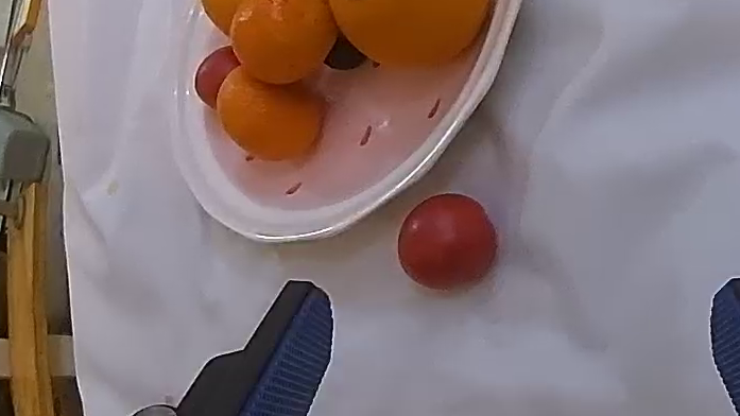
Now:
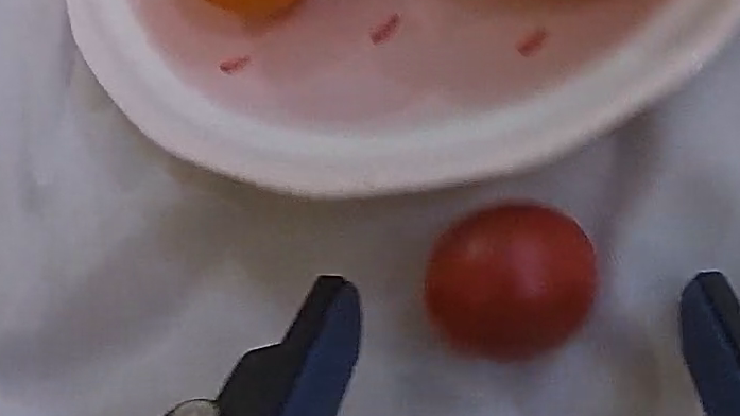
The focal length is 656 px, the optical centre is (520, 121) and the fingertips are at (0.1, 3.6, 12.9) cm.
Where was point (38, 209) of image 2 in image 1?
[214, 313]
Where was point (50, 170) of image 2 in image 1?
[214, 290]
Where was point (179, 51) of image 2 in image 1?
[263, 193]
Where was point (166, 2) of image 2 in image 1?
[248, 170]
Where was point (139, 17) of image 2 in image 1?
[236, 184]
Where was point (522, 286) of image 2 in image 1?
[443, 239]
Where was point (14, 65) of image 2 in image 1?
[174, 242]
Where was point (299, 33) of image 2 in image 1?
[323, 156]
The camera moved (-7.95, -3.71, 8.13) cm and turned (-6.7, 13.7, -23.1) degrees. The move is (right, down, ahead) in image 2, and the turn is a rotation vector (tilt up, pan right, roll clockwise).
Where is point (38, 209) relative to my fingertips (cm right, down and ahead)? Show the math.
Match in image 1: (214, 313)
Lens distortion: significant, but it mostly cancels in the depth
Without the rotation = (214, 313) rotated by (6.7, -13.7, 23.1) degrees = (-41, 70)
Disparity in y = 70 - 209 = -139 px
Pixels from centre = 70 - 121 = -51 px
Depth = (focal length * move down - pixels from centre * move ahead) / disparity = (656 * (-3.71) - (-51) * 8.13) / (-139) = (-2433.76 - (-414.63)) / (-139) = -2019.13 / (-139) = 14.5 cm
Right of the camera ≈ -13.4 cm
Down from the camera ≈ 2.5 cm
Offset = (right, down, depth) - fingertips = (-13.4, 2.5, 14.5) - (0.1, 3.6, 12.9) = (-13.5, -1.1, 1.6) cm
Would closing now pinch that exact spot? no
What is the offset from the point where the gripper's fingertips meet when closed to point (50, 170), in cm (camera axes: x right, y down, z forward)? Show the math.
Match in image 1: (214, 290)
Lens distortion: significant, but it mostly cancels in the depth
Without the rotation = (214, 290) rotated by (6.7, -13.7, 23.1) degrees = (-32, 46)
Disparity in y = 46 - 170 = -124 px
Pixels from centre = 46 - 121 = -75 px
Depth = (focal length * move down - pixels from centre * move ahead) / disparity = (656 * (-3.71) - (-75) * 8.13) / (-124) = (-2433.76 - (-609.75)) / (-124) = -1824.01 / (-124) = 14.7 cm
Right of the camera ≈ -13.0 cm
Down from the camera ≈ 1.4 cm
Offset = (right, down, depth) - fingertips = (-13.0, 1.4, 14.7) - (0.1, 3.6, 12.9) = (-13.1, -2.2, 1.8) cm
Would closing now pinch that exact spot? no
